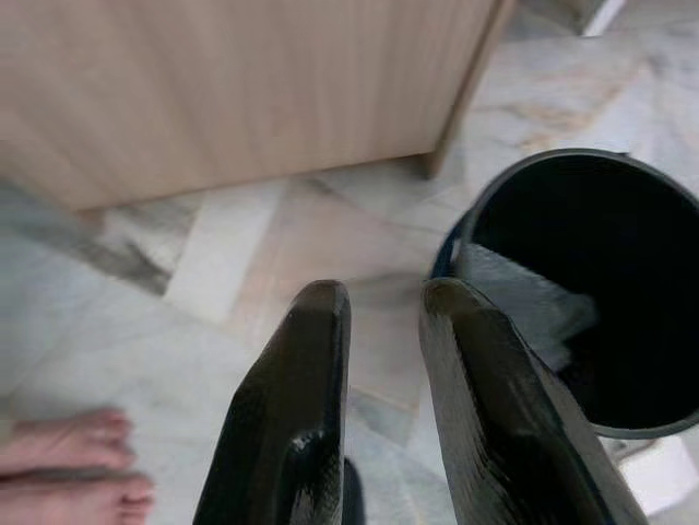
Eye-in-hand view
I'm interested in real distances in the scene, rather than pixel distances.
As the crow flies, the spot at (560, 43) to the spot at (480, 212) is 0.645 metres.
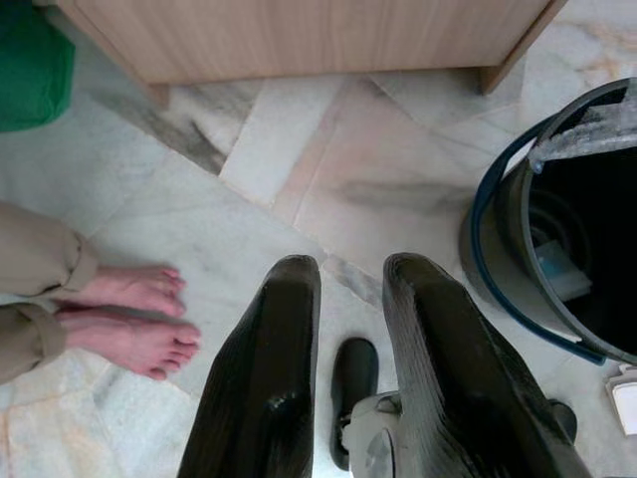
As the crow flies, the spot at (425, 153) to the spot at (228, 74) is 0.343 metres.
